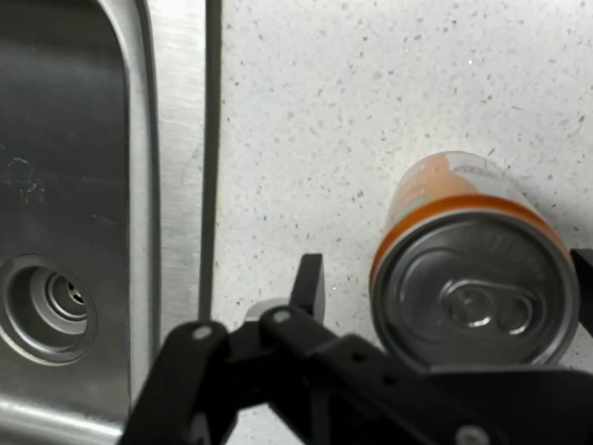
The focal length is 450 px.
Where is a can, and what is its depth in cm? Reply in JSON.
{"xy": [475, 283], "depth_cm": 11.7}
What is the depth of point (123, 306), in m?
0.421
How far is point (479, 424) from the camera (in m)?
0.073
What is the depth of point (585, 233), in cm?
21.5
